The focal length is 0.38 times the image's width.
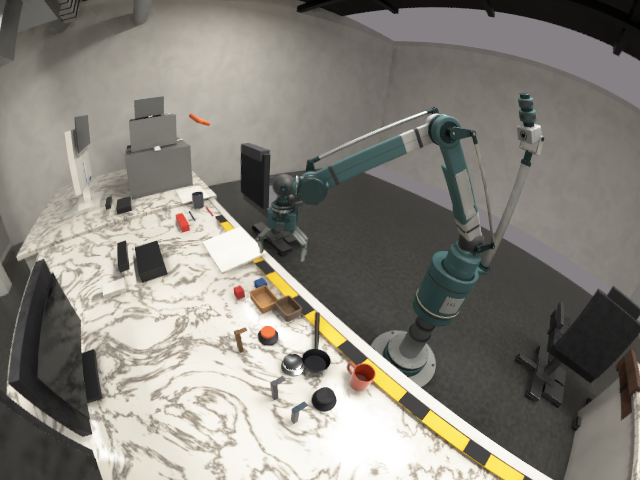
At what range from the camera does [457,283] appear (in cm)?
108.7

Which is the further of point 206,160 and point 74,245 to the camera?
point 206,160

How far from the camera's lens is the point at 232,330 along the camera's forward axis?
949 mm

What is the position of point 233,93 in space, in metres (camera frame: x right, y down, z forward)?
(-1.561, -2.644, 3.713)

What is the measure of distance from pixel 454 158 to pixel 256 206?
2.096 m

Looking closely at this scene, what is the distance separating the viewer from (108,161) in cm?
278.7

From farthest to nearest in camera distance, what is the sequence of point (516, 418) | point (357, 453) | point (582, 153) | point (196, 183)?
point (582, 153), point (196, 183), point (516, 418), point (357, 453)

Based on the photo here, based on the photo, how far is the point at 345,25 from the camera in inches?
165.91

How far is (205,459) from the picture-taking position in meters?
0.481

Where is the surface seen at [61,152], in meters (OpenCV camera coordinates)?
(-3.988, -1.350, 2.099)

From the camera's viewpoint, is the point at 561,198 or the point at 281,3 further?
the point at 561,198

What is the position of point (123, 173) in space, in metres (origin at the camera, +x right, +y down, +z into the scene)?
(-2.630, -0.890, 2.476)

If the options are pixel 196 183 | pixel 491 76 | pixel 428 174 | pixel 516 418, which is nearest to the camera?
pixel 516 418

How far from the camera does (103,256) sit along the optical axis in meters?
1.171

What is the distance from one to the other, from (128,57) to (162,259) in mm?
3667

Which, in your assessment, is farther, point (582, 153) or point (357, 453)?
point (582, 153)

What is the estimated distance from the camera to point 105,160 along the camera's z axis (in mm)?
2741

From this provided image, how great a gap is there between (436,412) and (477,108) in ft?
20.769

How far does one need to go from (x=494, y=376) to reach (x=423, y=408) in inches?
58.83

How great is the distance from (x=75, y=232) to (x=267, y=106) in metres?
4.067

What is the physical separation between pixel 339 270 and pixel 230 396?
1.991 m

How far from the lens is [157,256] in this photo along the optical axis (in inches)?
46.66

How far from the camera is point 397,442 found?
0.601 metres
